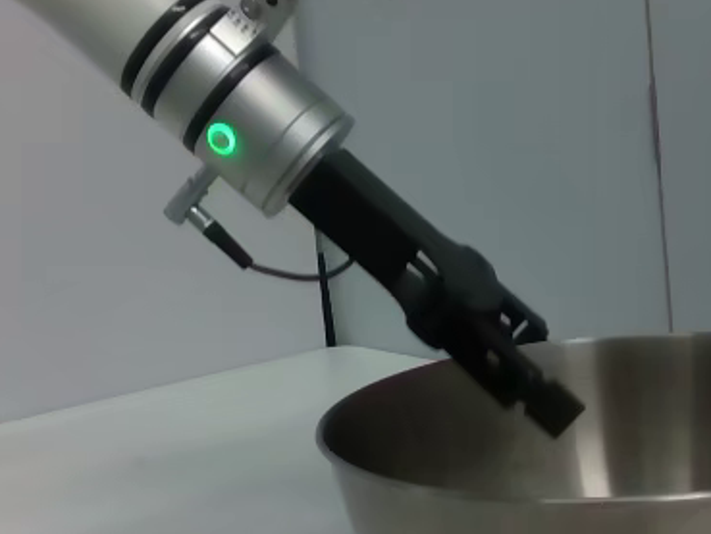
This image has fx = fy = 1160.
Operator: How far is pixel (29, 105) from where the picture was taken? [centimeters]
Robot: 88.9 cm.
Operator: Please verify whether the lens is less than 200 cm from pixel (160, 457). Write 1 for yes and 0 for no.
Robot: 1
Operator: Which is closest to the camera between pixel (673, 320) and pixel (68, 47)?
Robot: Pixel (673, 320).
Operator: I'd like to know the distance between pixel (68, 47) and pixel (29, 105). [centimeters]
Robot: 5.4 cm.
